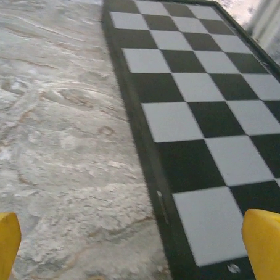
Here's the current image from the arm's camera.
What is the distance that the fingertips are from the black-and-white chessboard seen at (208, 107)?
0.141 metres

